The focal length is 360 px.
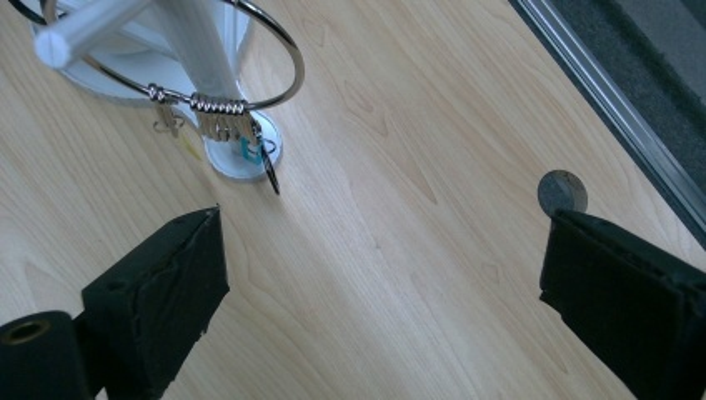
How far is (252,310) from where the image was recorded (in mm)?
273

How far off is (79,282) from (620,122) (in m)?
1.26

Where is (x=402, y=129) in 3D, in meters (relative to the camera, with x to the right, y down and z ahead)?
(0.043, -0.061, 0.316)

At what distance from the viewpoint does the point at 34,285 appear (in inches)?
10.04

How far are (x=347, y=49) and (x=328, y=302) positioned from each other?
218mm

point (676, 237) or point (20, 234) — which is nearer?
point (20, 234)

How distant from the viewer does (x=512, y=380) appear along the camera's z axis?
29.1 centimetres

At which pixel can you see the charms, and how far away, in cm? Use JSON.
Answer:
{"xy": [218, 124], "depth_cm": 18.9}

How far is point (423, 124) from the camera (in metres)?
0.32

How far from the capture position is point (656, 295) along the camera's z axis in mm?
61

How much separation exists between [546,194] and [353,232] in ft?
0.59

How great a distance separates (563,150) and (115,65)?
1.278ft

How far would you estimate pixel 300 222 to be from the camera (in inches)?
11.39

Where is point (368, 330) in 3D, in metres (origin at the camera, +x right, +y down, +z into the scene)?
(0.013, 0.102, 0.282)

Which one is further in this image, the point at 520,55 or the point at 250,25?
the point at 520,55

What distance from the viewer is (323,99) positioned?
1.019 ft

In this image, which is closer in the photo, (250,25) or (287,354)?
(287,354)

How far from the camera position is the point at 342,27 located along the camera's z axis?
1.067 feet
